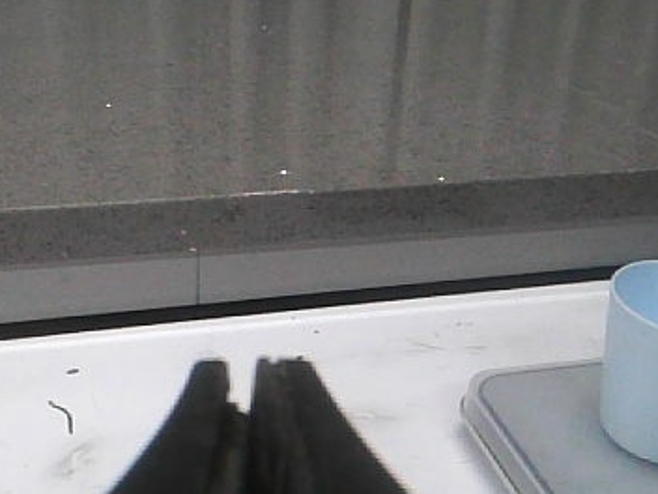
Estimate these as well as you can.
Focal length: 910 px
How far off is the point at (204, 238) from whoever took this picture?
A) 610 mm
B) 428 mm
A

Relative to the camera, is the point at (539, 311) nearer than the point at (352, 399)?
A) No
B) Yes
A

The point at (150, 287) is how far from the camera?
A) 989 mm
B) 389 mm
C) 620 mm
C

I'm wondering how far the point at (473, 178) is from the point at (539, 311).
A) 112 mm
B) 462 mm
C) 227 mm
A

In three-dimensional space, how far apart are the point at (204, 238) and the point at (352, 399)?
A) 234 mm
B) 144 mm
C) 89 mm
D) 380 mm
B

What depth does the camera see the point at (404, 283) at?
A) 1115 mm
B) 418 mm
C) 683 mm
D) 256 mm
C

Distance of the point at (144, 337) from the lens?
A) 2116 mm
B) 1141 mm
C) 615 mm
C

